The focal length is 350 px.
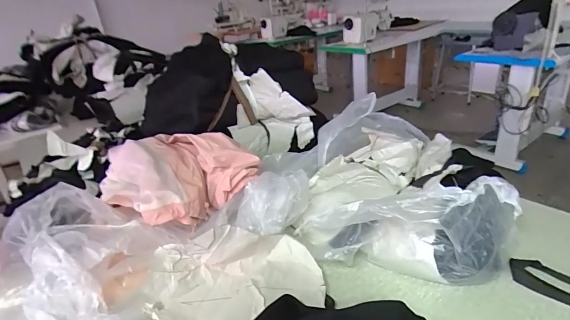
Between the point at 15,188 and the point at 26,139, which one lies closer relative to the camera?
the point at 15,188

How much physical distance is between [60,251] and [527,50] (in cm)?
224.6

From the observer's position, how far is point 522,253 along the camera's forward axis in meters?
0.59

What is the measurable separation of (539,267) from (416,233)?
0.21 metres

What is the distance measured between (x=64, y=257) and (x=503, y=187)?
0.69 metres

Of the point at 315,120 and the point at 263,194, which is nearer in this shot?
the point at 263,194

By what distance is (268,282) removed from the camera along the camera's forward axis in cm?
55.1

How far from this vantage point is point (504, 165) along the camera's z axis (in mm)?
2287

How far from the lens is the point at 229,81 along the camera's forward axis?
91.1 centimetres

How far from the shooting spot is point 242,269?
58.6cm

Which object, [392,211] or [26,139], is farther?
[26,139]

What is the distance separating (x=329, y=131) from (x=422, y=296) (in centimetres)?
38.4

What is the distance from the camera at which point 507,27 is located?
2.02 metres

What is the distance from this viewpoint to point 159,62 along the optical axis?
5.376ft

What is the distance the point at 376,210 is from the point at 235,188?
0.29 metres

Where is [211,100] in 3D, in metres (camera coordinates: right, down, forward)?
(-0.198, -0.161, 0.946)

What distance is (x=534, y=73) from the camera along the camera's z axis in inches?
75.68

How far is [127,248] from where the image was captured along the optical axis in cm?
59.3

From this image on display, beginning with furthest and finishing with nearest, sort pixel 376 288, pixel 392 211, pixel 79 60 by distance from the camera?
pixel 79 60, pixel 376 288, pixel 392 211

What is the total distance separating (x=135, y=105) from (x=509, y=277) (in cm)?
131.5

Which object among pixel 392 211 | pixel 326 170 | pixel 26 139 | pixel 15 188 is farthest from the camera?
pixel 26 139

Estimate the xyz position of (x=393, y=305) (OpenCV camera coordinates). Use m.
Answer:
(0.139, 0.187, 0.450)

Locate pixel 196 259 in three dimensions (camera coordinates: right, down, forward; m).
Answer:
(-0.147, 0.164, 0.579)
